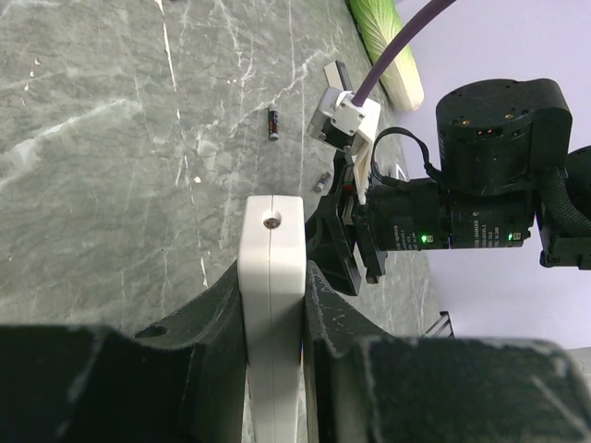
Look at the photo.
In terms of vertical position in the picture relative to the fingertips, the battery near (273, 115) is further up.
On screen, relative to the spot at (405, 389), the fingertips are higher.
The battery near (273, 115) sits 284 mm from the gripper's fingertips.
